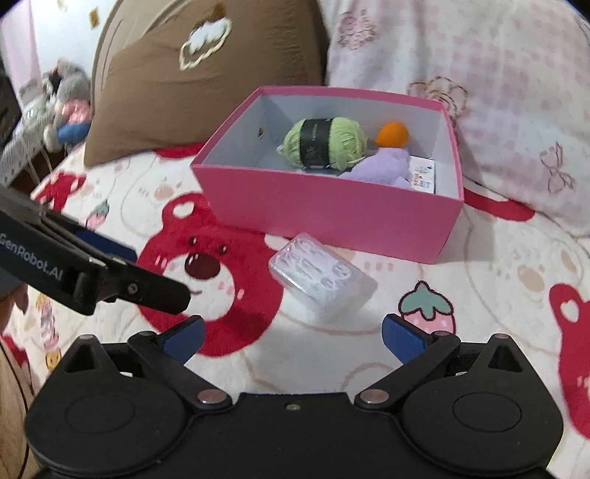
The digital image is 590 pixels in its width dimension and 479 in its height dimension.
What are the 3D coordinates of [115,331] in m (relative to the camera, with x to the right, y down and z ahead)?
(-0.224, 0.096, 0.286)

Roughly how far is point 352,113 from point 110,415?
42.8 cm

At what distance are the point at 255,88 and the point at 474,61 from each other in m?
0.357

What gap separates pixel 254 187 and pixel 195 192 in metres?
0.187

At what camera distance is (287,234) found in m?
0.338

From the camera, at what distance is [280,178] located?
25.6 centimetres

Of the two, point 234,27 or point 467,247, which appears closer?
point 467,247

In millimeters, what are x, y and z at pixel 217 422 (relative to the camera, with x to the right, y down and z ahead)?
(-16, 35, 49)

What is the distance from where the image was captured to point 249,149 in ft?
1.303

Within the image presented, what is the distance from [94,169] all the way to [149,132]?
21.7cm

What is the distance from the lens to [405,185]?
1.037 feet

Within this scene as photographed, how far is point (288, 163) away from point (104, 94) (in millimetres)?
602

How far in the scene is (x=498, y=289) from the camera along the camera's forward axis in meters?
0.254

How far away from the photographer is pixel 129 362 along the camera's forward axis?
7.3 centimetres

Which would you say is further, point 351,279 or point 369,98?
point 369,98

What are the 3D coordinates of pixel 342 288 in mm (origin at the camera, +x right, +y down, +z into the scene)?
(50, 33, 274)

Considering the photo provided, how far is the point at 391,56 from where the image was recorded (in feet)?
1.022

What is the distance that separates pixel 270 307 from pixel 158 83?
0.521 metres

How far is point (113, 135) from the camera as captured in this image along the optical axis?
50.4cm

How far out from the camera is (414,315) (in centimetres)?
26.2

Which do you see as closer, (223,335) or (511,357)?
(511,357)

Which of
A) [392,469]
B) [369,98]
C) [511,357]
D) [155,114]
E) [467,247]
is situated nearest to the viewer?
[392,469]

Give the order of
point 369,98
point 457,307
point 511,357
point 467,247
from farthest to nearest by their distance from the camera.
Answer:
point 369,98
point 467,247
point 457,307
point 511,357
